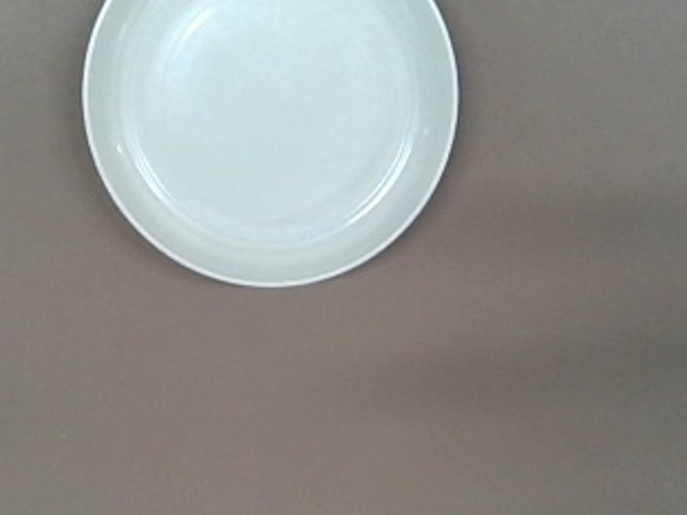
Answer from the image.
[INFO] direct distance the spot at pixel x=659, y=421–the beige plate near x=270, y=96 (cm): 31.5
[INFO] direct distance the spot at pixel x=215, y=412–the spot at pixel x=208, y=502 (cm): 6.5
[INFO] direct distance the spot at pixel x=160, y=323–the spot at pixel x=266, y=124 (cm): 13.5
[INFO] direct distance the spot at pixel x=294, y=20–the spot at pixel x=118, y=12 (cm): 9.3
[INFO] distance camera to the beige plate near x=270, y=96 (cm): 47.7
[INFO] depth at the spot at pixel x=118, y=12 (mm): 446
